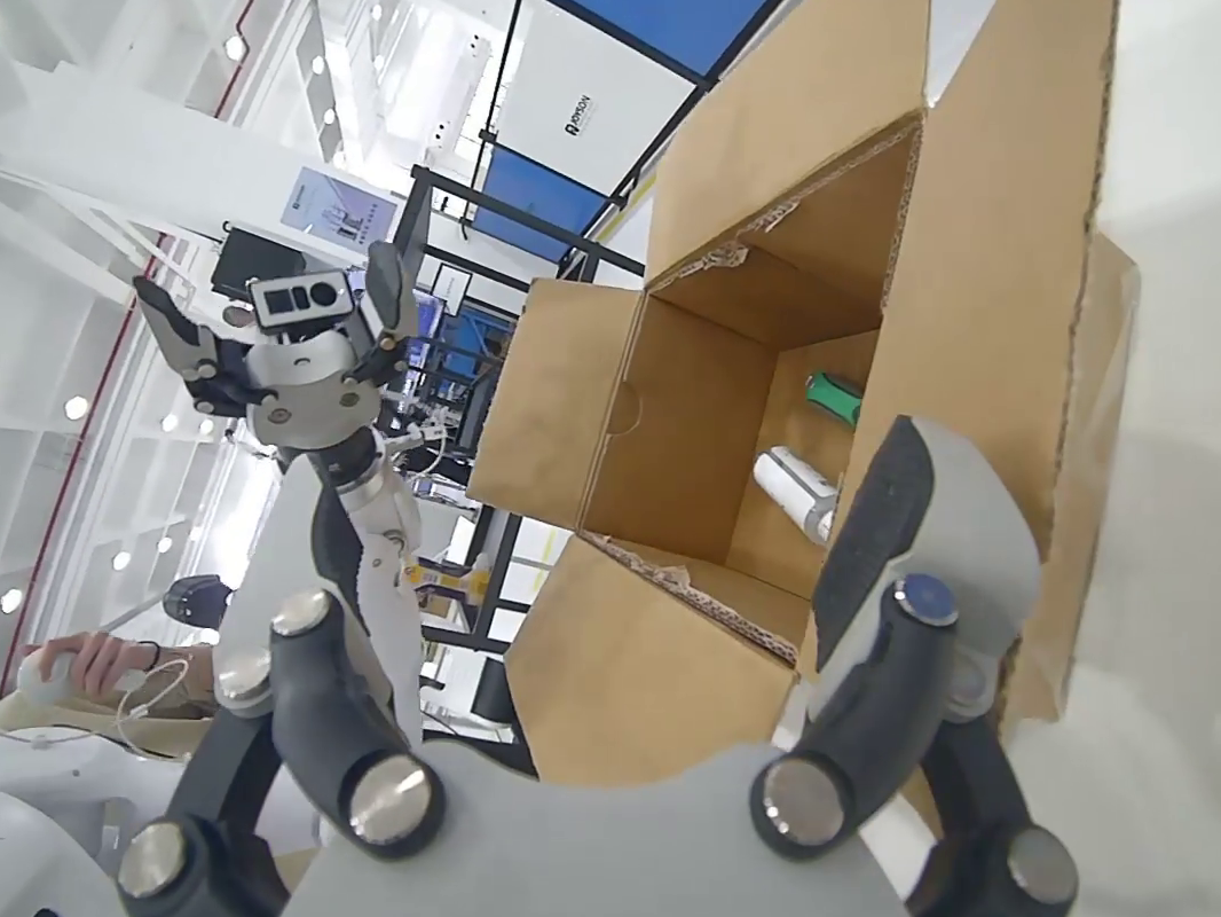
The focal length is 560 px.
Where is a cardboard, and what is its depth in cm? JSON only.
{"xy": [830, 224], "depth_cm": 32.5}
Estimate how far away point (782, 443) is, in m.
0.511
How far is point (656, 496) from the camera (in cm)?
51.1
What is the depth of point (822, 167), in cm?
27.6
